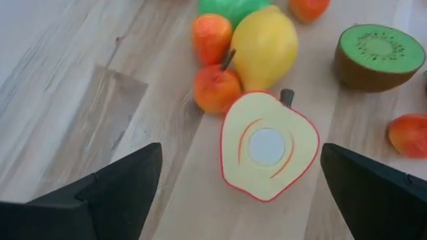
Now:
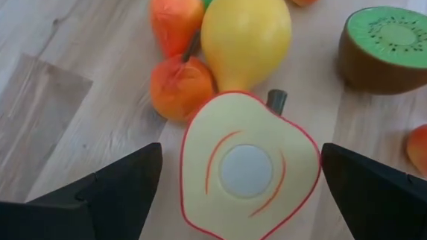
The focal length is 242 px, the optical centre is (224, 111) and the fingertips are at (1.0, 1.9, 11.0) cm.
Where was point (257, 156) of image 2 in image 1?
[274, 136]
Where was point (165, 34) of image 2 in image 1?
[203, 49]
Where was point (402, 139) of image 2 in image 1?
[386, 126]
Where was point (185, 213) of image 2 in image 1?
[225, 177]
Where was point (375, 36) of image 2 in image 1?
[361, 48]
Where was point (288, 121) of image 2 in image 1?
[295, 112]
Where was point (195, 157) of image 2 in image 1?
[231, 137]
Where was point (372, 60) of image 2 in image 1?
[359, 66]
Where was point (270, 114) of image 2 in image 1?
[283, 107]
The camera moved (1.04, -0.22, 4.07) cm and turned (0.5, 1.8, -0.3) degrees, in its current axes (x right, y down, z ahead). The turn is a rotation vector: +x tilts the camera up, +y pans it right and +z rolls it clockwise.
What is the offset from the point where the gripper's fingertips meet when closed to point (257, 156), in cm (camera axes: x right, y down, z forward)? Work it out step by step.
Match in image 1: (274, 136)
Lens distortion: small
Without the rotation = (274, 136) rotated by (-0.5, -1.8, 0.3) degrees = (266, 138)
Disparity in y = 138 - 156 = -18 px
Pixels from centre = 138 - 111 = 27 px
Depth = (focal length × move down - pixels from centre × move ahead) / disparity = (242 × (-0.22) - 27 × 4.07) / (-18) = (-53.24 - 109.89) / (-18) = -163.13 / (-18) = 9.1 cm
Right of the camera = (x - centre x) × depth / focal length = (257 - 224) × 9.1 / 242 = 1.2 cm
Down from the camera = (y - centre y) × depth / focal length = (156 - 111) × 9.1 / 242 = 1.7 cm
From the fingertips = (right, down, depth) - fingertips = (1.2, 1.7, 9.1) - (1.0, 1.9, 11.0) = (0.2, -0.2, -1.9) cm
Is that point where the fingertips would close? yes
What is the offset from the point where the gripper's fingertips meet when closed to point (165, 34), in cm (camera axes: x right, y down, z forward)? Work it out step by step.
Match in image 1: (203, 49)
Lens distortion: small
Without the rotation = (203, 49) rotated by (-0.5, -1.8, 0.3) degrees = (196, 51)
Disparity in x = 196 - 165 = 31 px
Pixels from centre = 196 - 224 = -28 px
Depth = (focal length × move right - pixels from centre × move ahead) / disparity = (242 × 1.04 - (-28) × 4.07) / 31 = (251.68 - (-113.96)) / 31 = 365.64 / 31 = 11.8 cm
Right of the camera = (x - centre x) × depth / focal length = (165 - 224) × 11.8 / 242 = -2.9 cm
Down from the camera = (y - centre y) × depth / focal length = (34 - 111) × 11.8 / 242 = -3.8 cm
From the fingertips = (right, down, depth) - fingertips = (-2.9, -3.8, 11.8) - (1.0, 1.9, 11.0) = (-3.9, -5.7, 0.8) cm
Is that point where the fingertips would close? no
